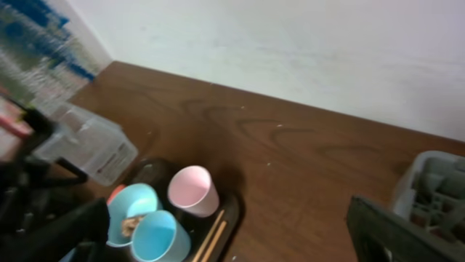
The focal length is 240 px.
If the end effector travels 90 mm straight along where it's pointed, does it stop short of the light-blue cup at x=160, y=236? Yes.
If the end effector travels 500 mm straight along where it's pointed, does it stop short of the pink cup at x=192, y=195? No.
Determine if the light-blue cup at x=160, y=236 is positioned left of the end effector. Yes.
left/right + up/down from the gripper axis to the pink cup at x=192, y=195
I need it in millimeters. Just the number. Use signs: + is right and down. (-69, 212)
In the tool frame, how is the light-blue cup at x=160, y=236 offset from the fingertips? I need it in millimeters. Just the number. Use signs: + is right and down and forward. (-120, 263, 217)
